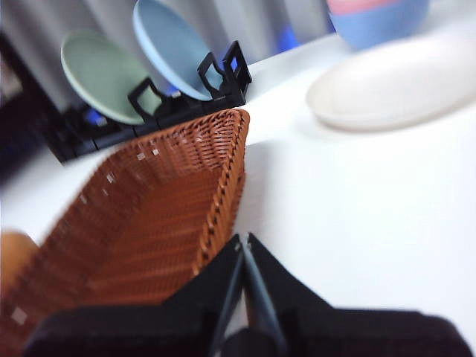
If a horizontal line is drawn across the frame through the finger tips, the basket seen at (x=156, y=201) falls above it.
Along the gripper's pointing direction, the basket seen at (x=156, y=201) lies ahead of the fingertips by 26.5 cm.
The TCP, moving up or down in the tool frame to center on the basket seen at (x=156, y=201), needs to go 10.3 cm down.
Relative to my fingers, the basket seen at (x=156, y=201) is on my left.
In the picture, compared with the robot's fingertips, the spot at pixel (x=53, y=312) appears lower.
